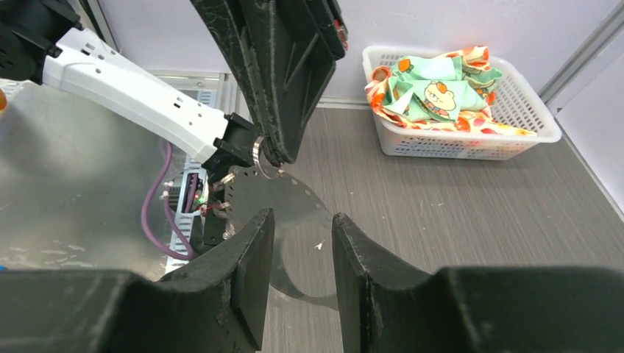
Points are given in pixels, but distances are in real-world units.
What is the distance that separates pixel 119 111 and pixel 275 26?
0.978 feet

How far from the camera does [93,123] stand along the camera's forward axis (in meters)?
0.591

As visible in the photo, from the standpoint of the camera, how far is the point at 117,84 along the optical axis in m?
0.352

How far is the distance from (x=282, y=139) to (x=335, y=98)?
0.583m

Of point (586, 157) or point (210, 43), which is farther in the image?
point (586, 157)

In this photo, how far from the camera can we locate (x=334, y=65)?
20.2 cm

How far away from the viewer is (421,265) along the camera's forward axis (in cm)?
51.1

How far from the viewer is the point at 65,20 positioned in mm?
338

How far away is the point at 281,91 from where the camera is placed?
0.545 ft

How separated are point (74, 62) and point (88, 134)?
29.1 centimetres

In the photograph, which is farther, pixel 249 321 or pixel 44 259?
pixel 44 259

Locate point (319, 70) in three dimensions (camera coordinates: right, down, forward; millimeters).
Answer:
(7, -69, 200)

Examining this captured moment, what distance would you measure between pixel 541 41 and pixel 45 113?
102.7 cm

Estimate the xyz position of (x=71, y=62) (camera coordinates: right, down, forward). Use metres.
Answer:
(-0.249, -0.124, 0.330)

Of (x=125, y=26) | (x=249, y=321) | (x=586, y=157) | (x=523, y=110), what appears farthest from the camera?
(x=586, y=157)

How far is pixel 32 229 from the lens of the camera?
0.464m

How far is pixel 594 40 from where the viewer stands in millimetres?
685

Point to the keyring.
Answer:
(257,151)
